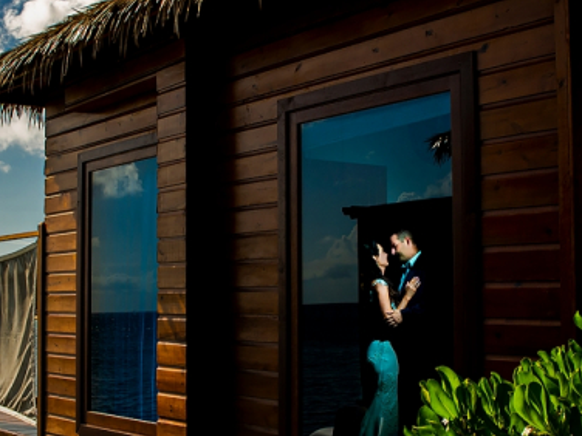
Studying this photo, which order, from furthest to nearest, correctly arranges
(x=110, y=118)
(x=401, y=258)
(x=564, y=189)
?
(x=110, y=118), (x=401, y=258), (x=564, y=189)

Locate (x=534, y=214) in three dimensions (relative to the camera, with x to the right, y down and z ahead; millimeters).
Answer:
(1028, -13, 3559)

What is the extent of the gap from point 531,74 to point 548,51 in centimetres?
11

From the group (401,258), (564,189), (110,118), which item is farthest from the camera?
(110,118)

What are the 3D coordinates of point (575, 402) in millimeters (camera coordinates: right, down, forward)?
(451, 297, 1332)

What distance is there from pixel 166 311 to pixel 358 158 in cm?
162

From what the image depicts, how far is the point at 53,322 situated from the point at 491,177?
3975mm

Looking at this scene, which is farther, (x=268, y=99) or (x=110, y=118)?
(x=110, y=118)

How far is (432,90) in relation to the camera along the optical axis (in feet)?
13.0

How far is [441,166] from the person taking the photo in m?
3.98

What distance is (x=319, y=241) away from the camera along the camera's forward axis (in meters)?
4.48

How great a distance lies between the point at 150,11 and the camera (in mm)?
4777

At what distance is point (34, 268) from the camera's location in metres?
6.50

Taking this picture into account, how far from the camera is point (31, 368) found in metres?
6.78

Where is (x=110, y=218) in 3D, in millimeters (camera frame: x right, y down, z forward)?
(-1353, 7, 5954)

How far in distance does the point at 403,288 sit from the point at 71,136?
340 cm

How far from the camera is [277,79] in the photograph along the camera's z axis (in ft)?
15.5

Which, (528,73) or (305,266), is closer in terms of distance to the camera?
(528,73)

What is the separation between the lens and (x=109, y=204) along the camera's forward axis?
6.00m

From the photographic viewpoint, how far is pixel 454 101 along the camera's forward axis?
387cm

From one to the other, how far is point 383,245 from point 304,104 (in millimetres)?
929

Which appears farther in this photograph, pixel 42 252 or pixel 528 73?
pixel 42 252

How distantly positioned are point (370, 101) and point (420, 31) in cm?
42
